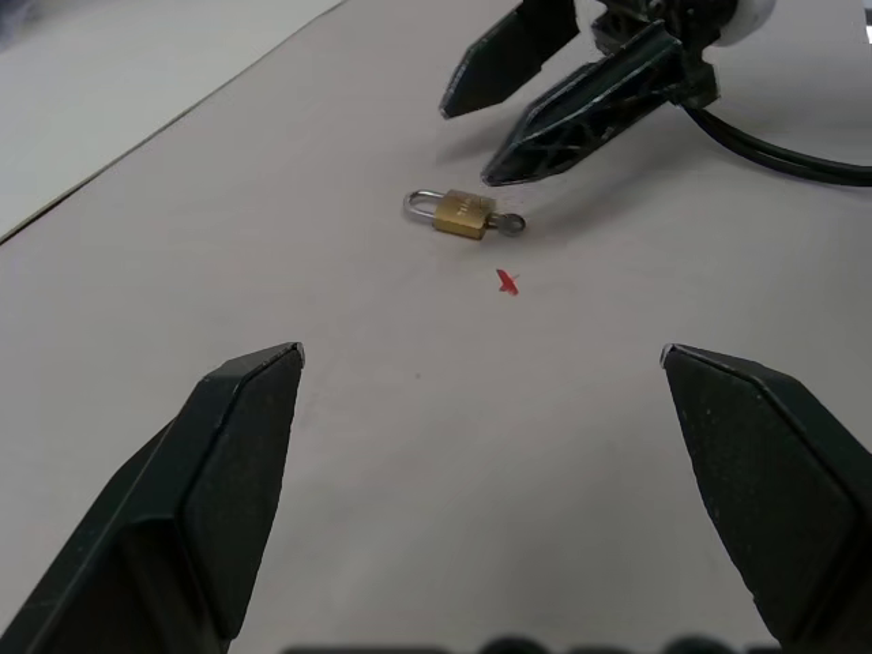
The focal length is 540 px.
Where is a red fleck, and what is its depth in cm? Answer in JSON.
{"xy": [510, 286], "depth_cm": 22.8}
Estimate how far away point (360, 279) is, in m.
0.228
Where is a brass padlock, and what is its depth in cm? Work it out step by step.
Location: (461, 214)
Opposite edges: (404, 201), (524, 228)
Apparent span = sqrt((524 - 404)**2 + (228 - 201)**2) = 123 px
True span ~ 5.8 cm
Distance from the camera = focal length * true span / apparent span = 540 * 5.8 / 123 = 25.5 cm
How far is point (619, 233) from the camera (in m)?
0.245
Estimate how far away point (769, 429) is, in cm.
7.2
